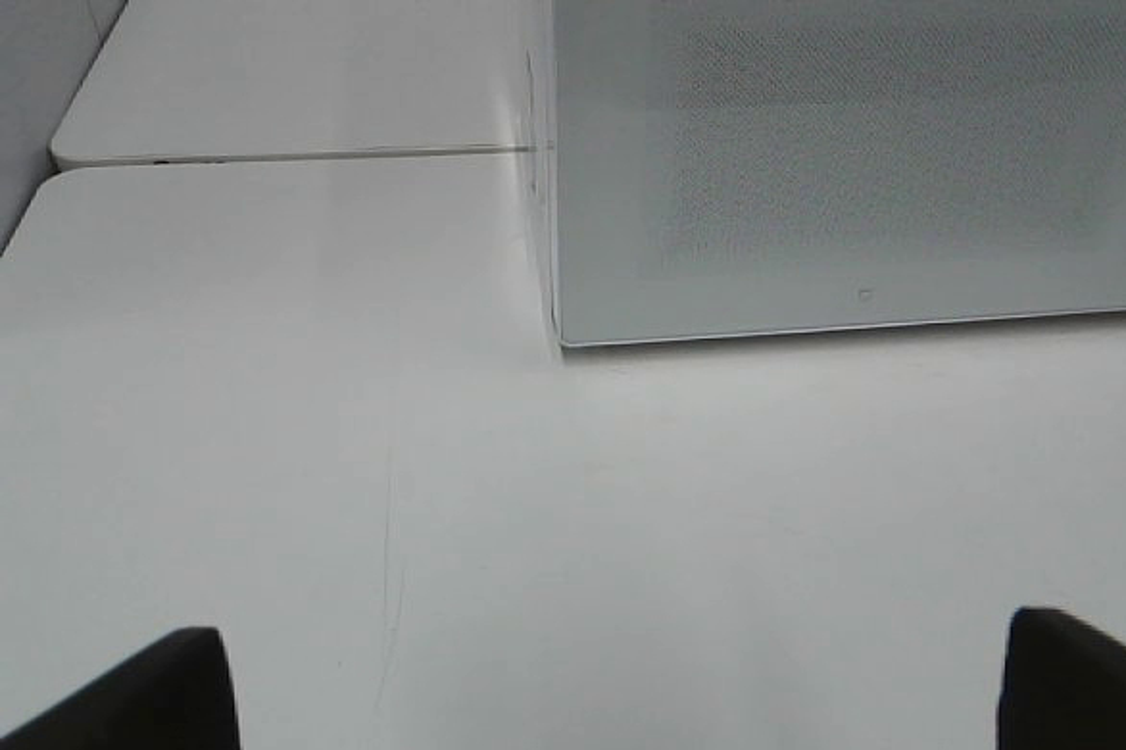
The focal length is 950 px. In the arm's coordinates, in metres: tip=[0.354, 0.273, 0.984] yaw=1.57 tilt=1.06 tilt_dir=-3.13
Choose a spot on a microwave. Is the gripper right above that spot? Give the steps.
Microwave: pixel (865, 154)
Where the gripper would land: below the image
Error right in the image ~ 0.118 m
Error up in the image ~ 0.319 m
Image right, in the arm's axes = (cos(yaw), sin(yaw)) = (cos(1.57), sin(1.57)) = (0.001, 1.000)
Image up, in the arm's axes = (-sin(yaw), cos(yaw)) = (-1.000, 0.001)
Move = error right * image right + error up * image up = 0.118 * (0.001, 1.000) + 0.319 * (-1.000, 0.001) = (-0.319, 0.118) m
New position = tip + move = (0.354, 0.273) + (-0.319, 0.118) = (0.035, 0.391) m
Distance to move = sqrt((-0.319)**2 + 0.118**2) = 0.340 m
Lined up (within 0.02 m)? 0.340 >= 0.02, so no
